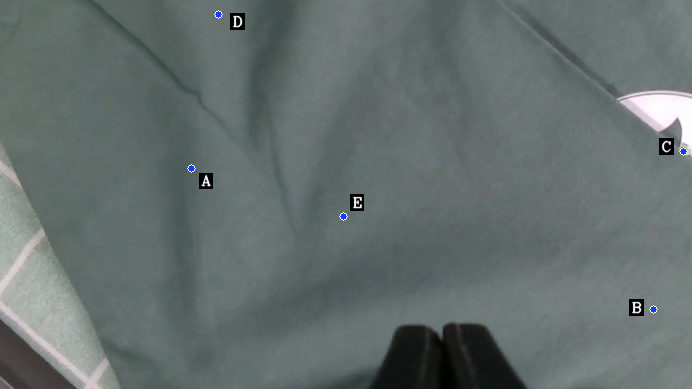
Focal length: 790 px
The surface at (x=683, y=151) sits 265mm from the camera.
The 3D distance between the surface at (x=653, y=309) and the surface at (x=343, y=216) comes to 111mm.
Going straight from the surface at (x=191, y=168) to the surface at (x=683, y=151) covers 174mm.
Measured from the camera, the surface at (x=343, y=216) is 279mm away.
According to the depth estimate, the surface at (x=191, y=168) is 295mm from the camera.
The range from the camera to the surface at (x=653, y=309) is 265mm.
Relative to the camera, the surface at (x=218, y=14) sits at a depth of 295mm.
